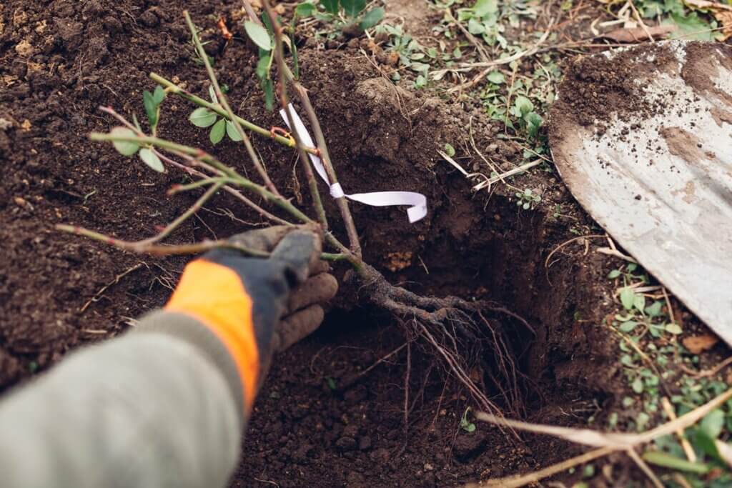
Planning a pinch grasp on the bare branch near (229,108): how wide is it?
0.6cm.
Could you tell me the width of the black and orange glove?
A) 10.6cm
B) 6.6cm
A) 10.6cm
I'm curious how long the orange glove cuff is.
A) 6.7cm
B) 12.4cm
B) 12.4cm
